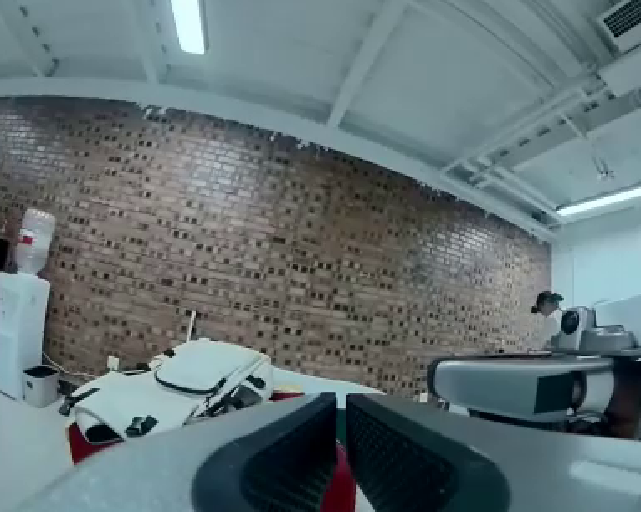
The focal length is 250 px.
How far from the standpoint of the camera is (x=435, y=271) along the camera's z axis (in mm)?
2211

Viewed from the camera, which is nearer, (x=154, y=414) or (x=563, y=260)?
(x=154, y=414)

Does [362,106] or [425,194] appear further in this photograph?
[425,194]

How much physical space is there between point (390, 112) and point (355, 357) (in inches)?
84.63

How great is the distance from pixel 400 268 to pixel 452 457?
2.168 m

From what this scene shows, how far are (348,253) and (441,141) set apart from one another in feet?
4.916

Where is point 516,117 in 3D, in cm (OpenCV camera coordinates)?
(156.8, -115.9, 159.9)

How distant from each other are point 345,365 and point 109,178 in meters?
2.375

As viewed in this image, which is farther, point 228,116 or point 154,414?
point 228,116

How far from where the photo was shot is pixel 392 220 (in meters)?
2.178

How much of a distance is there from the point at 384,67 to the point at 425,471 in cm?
224.3

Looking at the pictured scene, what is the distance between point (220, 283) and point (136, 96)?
1.839 meters

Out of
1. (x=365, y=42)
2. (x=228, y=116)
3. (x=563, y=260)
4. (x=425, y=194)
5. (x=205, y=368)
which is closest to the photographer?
(x=205, y=368)

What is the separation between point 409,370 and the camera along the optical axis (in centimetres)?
199.4

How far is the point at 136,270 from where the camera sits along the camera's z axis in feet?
5.278

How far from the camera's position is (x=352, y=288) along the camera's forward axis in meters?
1.984

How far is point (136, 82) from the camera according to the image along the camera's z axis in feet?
5.854

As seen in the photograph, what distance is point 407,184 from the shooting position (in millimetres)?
2286

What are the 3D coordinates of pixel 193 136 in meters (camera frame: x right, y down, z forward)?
(-1.029, -0.972, 1.855)

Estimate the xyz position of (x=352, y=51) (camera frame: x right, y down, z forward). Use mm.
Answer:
(210, -1500, 1567)

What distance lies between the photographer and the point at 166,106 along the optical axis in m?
1.824

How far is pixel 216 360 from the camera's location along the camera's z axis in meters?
0.716

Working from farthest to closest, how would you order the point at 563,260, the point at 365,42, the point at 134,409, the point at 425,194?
1. the point at 563,260
2. the point at 425,194
3. the point at 365,42
4. the point at 134,409
